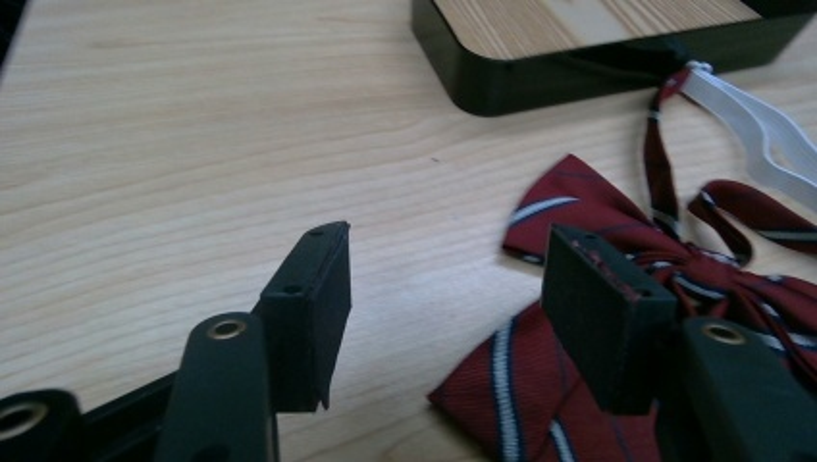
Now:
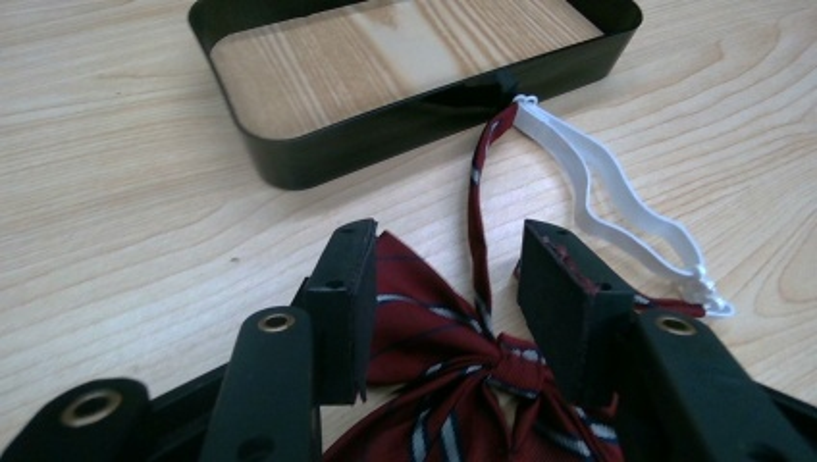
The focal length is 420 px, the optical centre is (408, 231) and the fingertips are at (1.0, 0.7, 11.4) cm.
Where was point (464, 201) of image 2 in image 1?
[636, 145]
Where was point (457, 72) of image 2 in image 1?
[627, 36]
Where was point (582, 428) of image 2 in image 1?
[776, 326]
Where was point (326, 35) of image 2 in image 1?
[511, 2]
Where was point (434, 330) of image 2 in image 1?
[621, 227]
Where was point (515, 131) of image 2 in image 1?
[682, 97]
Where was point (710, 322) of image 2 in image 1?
out of view
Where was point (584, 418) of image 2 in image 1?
[778, 319]
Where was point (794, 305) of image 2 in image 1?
out of view
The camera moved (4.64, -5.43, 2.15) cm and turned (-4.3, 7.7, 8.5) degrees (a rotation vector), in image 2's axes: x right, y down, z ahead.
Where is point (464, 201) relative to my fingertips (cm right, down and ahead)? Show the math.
Same point in image 1: (636, 145)
Lens distortion: small
With the camera's turn undone = (636, 145) rotated by (4.3, -7.7, -8.5) degrees = (555, 90)
Disparity in y = 90 - 201 = -111 px
Pixels from centre = 90 - 231 = -141 px
Depth = (focal length * move down - pixels from centre * move ahead) / disparity = (420 * (-5.43) - (-141) * 2.15) / (-111) = (-2280.6 - (-303.15)) / (-111) = -1977.45 / (-111) = 17.8 cm
Right of the camera = (x - centre x) * depth / focal length = (464 - 408) * 17.8 / 420 = 2.4 cm
Down from the camera = (y - centre y) * depth / focal length = (201 - 231) * 17.8 / 420 = -1.3 cm
From the fingertips = (right, down, depth) - fingertips = (2.4, -1.3, 17.8) - (1.0, 0.7, 11.4) = (1.4, -2.0, 6.4) cm
Would the fingertips close on that exact spot? no
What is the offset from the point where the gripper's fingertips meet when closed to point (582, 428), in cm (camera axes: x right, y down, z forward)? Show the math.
Same point in image 1: (776, 326)
Lens distortion: small
With the camera's turn undone = (776, 326) rotated by (4.3, -7.7, -8.5) degrees = (690, 240)
Disparity in y = 240 - 428 = -188 px
Pixels from centre = 240 - 231 = 9 px
Depth = (focal length * move down - pixels from centre * move ahead) / disparity = (420 * (-5.43) - 9 * 2.15) / (-188) = (-2280.6 - 19.35) / (-188) = -2299.95 / (-188) = 12.2 cm
Right of the camera = (x - centre x) * depth / focal length = (582 - 408) * 12.2 / 420 = 5.1 cm
Down from the camera = (y - centre y) * depth / focal length = (428 - 231) * 12.2 / 420 = 5.7 cm
From the fingertips = (right, down, depth) - fingertips = (5.1, 5.7, 12.2) - (1.0, 0.7, 11.4) = (4.1, 5.0, 0.8) cm
Would the fingertips close on that exact spot? no
